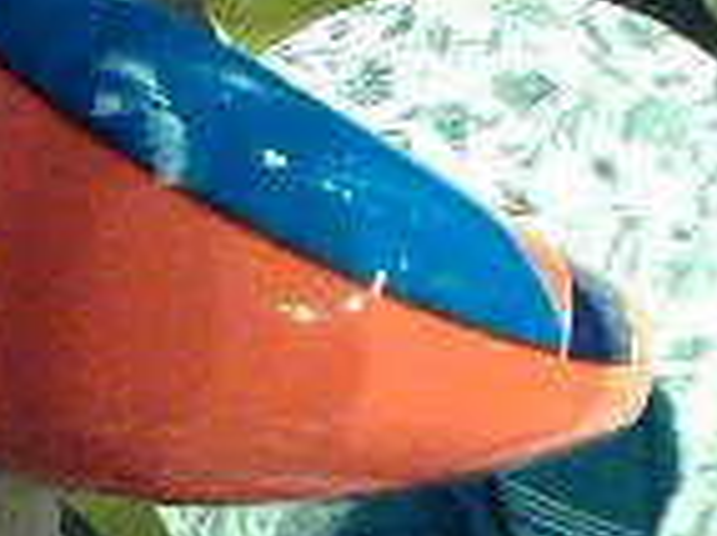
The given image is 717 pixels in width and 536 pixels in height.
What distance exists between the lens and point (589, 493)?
0.221 m

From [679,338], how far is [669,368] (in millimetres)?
34

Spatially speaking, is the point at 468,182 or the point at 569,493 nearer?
the point at 569,493

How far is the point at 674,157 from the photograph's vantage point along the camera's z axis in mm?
327

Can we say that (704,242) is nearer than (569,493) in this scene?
No

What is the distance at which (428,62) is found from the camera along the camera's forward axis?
42.6 centimetres

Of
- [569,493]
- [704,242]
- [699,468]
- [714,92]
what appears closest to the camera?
[569,493]

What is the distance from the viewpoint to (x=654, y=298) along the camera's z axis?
0.998ft

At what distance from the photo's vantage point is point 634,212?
0.328m

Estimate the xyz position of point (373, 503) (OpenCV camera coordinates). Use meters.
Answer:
(0.003, 0.188, 0.282)

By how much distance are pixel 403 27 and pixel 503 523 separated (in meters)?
0.559

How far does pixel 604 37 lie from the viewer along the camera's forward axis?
1.266 ft

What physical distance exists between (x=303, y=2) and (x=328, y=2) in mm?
81

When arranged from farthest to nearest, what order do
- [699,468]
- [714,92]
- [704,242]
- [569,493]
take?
[714,92] > [704,242] > [699,468] > [569,493]

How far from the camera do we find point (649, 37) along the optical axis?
370 millimetres

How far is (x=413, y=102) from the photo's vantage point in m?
0.413

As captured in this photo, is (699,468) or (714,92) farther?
(714,92)

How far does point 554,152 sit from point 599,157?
0.055m

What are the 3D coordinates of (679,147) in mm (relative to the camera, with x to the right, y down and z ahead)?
(380, -138, 328)

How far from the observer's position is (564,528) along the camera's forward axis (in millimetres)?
216

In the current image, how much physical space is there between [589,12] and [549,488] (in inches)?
23.67

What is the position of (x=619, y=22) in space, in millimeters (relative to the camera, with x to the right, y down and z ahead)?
(366, -360, 387)

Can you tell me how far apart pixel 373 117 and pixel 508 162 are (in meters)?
0.166
